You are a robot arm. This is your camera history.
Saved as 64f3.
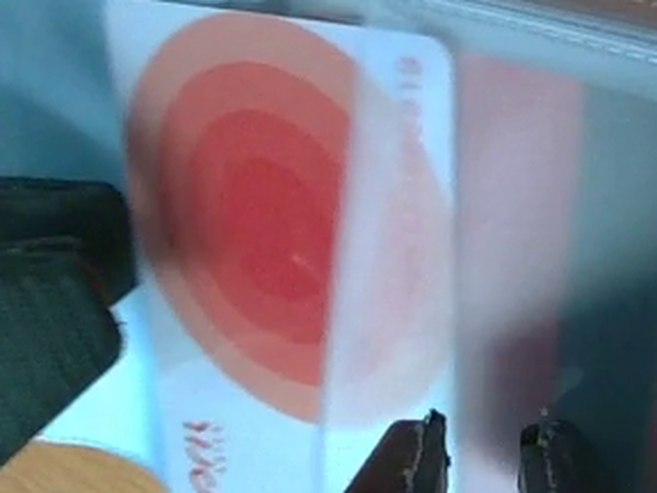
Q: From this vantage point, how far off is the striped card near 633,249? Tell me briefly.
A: 3.3 in.
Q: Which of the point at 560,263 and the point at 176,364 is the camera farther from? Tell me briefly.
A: Probably the point at 176,364.
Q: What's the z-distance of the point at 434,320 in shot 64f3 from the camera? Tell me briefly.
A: Depth: 4.1 in.
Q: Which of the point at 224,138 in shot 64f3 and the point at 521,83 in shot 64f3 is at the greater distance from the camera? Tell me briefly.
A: The point at 224,138 in shot 64f3 is deeper.
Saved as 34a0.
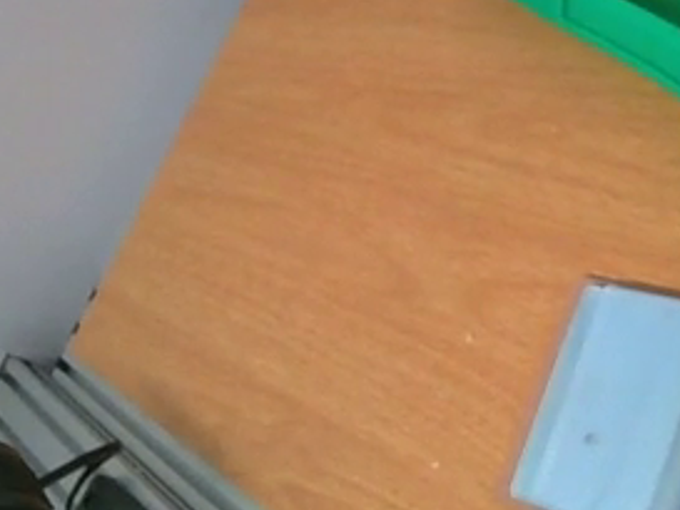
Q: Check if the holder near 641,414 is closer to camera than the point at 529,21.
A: yes
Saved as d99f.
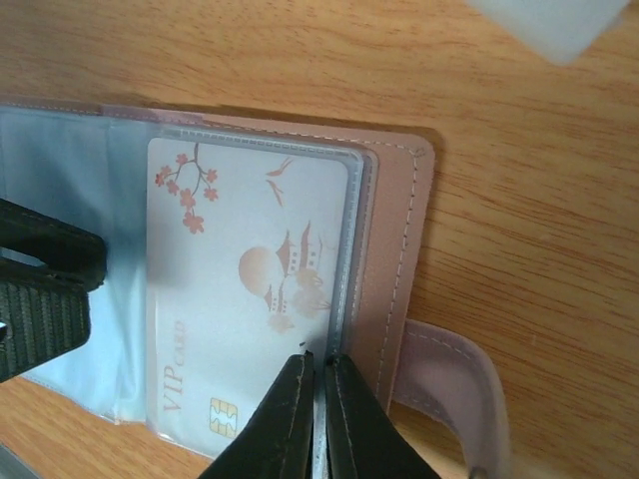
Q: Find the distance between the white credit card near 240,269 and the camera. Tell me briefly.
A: I'd say 3.8 in.
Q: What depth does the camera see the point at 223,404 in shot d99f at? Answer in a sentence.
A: The camera is 4.2 in from the point at 223,404 in shot d99f.
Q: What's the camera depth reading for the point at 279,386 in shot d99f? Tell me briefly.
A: Roughly 3.0 in.
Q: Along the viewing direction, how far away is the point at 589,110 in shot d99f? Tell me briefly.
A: I'd estimate 2.8 in.
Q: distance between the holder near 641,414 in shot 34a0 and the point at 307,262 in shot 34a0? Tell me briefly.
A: roughly 9.8 in
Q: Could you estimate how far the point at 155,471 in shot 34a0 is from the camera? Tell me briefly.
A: It's 23.8 in away.
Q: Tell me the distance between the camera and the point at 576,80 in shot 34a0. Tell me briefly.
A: Somewhere near 18.9 in.
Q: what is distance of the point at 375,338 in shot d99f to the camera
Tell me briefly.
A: Approximately 3.5 in.
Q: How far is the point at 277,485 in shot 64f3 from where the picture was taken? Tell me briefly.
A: Around 5.2 in.
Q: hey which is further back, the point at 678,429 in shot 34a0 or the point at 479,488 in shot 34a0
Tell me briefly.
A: The point at 479,488 in shot 34a0.
